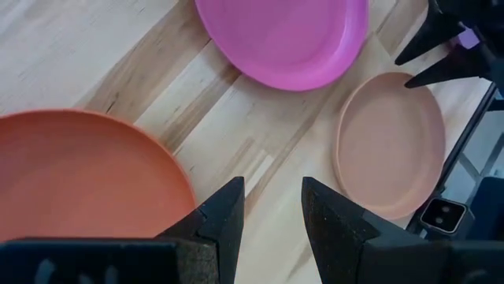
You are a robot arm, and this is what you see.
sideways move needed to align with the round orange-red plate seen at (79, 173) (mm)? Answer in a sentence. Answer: The off-center distance of the round orange-red plate seen at (79, 173) from the gripper centerline is 158 mm left.
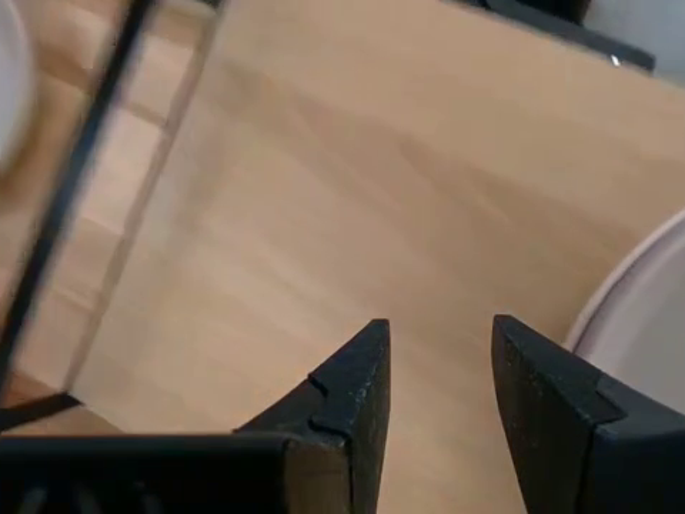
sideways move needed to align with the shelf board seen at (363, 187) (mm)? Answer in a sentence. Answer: The off-center distance of the shelf board seen at (363, 187) from the gripper centerline is 23 mm left.
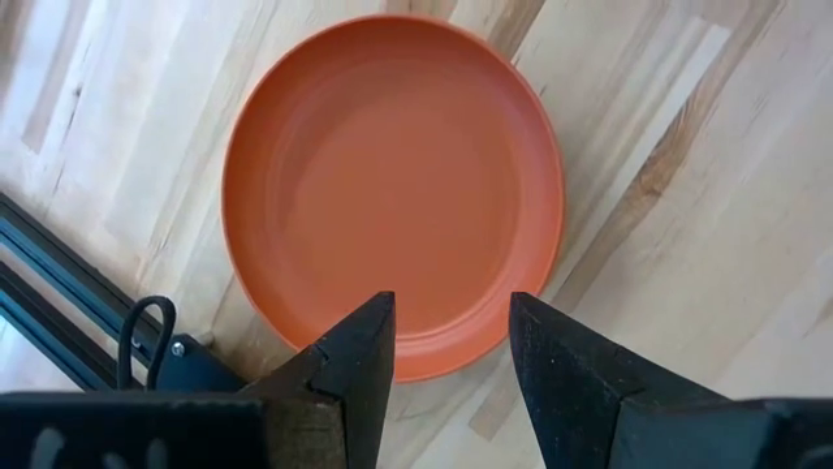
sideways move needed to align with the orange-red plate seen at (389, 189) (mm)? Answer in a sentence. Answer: The off-center distance of the orange-red plate seen at (389, 189) from the gripper centerline is 28 mm left.
